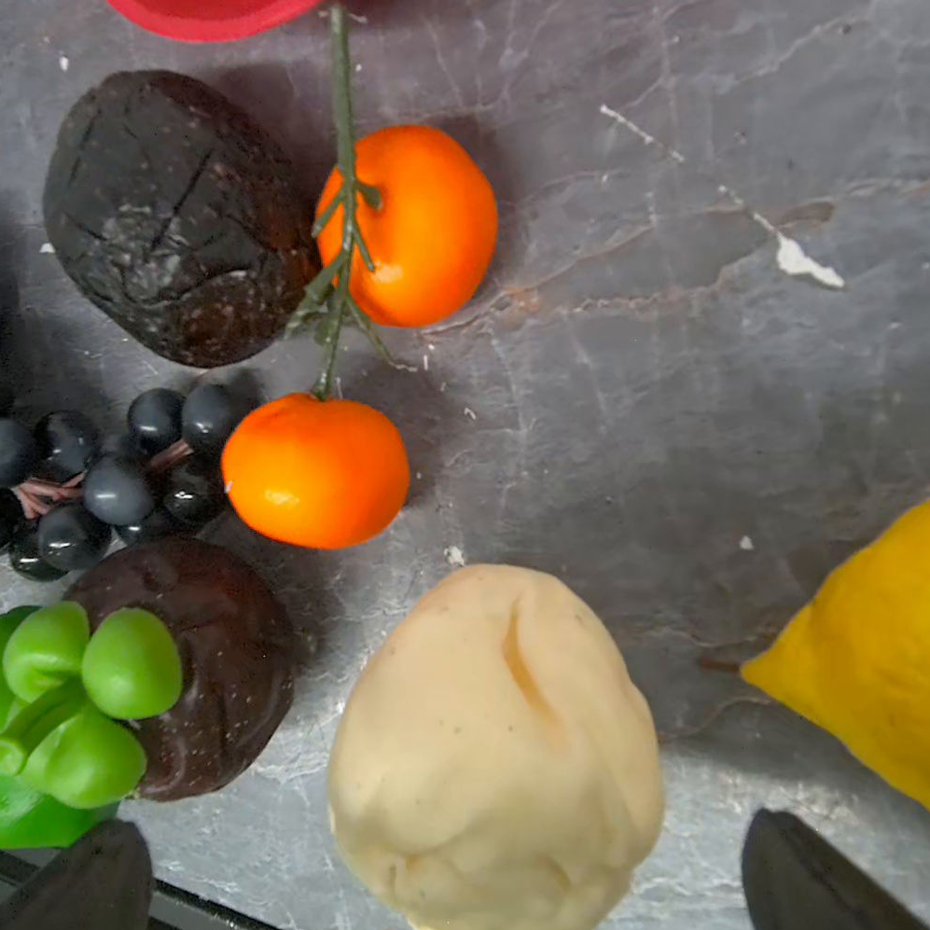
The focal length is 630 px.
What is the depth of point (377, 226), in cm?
13.6
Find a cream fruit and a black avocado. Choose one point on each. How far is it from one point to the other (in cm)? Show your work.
Cream fruit: pixel (495, 766), depth ≈ 10.1 cm
Black avocado: pixel (181, 214), depth ≈ 12.9 cm
Difference across the image ≈ 11.3 cm
Depth difference = 12.9 - 10.1 = 2.8 cm
Total distance = √(difference across the image² + depth difference²) = √(11.3² + 2.8²) = 11.6 cm
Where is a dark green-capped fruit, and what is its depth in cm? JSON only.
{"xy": [209, 671], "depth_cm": 14.2}
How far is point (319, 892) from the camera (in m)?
0.184
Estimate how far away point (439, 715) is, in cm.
10.5
